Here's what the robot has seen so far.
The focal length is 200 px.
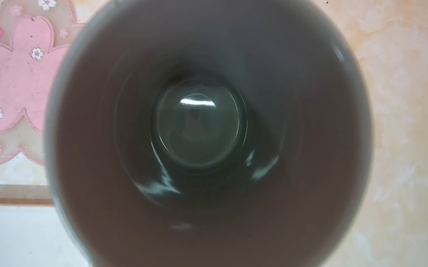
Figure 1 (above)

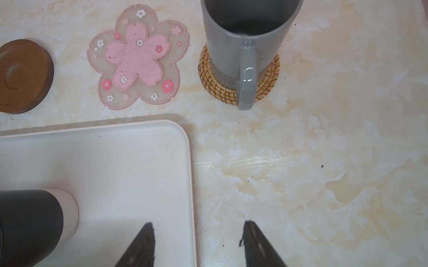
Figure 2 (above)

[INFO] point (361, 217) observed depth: 243 mm
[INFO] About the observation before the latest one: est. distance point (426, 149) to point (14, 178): 366 mm
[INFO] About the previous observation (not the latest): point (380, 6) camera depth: 210 mm
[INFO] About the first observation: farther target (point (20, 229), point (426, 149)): Point (426, 149)
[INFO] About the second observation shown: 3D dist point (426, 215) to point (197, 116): 276 mm
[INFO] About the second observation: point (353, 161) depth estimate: 250 mm
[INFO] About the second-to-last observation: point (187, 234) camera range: 82 mm
